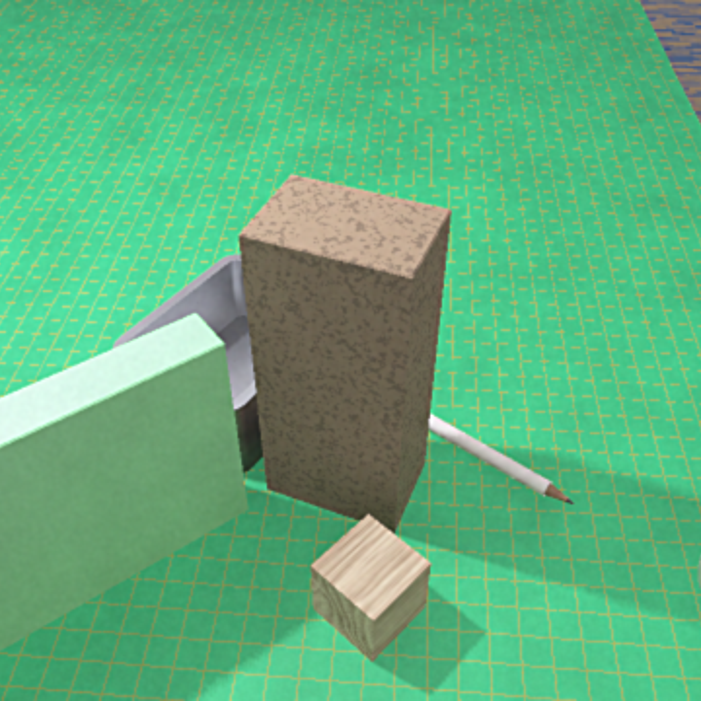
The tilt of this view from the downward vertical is 47 degrees.
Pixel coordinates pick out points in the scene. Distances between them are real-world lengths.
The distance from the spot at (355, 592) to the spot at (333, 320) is 12.0cm.
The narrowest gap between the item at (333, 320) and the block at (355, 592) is 1.9cm.
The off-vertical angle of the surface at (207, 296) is 0 degrees.
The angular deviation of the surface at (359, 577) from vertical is 90 degrees.
